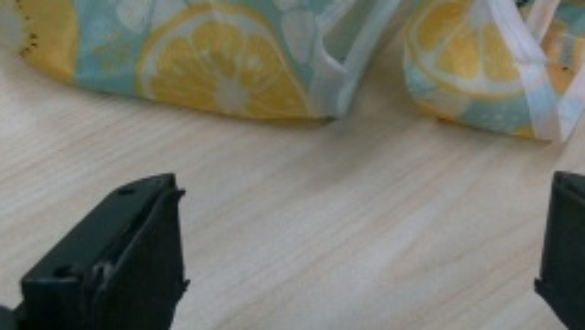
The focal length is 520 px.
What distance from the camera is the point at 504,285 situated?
0.429 ft

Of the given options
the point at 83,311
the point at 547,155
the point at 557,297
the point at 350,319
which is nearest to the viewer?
the point at 83,311

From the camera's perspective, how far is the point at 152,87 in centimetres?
15.6

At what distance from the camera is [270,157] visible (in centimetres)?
15.2

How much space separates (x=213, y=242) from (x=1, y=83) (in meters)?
0.088

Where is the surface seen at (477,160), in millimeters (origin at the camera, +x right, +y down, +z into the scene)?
(54, -1, 149)

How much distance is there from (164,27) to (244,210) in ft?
0.181

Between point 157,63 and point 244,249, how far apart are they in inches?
2.31

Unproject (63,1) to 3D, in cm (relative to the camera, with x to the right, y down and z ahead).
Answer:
(-6.6, -4.7, 15.4)

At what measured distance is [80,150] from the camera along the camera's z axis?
15.5cm

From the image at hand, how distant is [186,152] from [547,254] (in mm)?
100

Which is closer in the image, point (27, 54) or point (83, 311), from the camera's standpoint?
point (83, 311)

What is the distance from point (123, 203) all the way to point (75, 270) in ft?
0.067

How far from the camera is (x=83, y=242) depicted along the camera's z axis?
2.94 inches

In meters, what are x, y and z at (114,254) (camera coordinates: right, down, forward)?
(-0.025, 0.012, 0.074)

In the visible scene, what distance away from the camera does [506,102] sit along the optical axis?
13.7cm

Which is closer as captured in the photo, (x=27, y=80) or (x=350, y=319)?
(x=350, y=319)

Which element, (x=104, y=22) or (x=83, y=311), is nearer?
(x=83, y=311)

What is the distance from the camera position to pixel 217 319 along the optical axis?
129 millimetres

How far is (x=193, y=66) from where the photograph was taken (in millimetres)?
148

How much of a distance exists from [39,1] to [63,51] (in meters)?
0.015

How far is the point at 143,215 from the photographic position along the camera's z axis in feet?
0.277

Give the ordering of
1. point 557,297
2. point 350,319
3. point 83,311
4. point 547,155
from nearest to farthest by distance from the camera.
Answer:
point 83,311 → point 557,297 → point 350,319 → point 547,155
